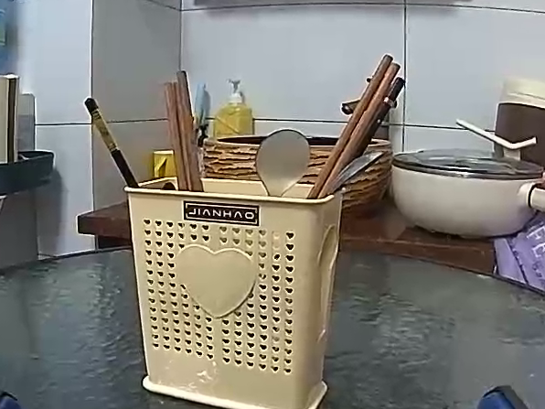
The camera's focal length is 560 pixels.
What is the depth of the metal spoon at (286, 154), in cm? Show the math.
Physical size: about 4.0 cm
Edge pixels: (260, 178), (305, 138)
Size in pixels = sqrt((305 - 260)^2 + (178 - 138)^2) = 60 px
Depth = focal length * physical size / size in pixels = 560 * 4.0 / 60 = 37.3 cm
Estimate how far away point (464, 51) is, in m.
1.226
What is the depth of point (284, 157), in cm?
36.4
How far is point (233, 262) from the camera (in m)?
0.365
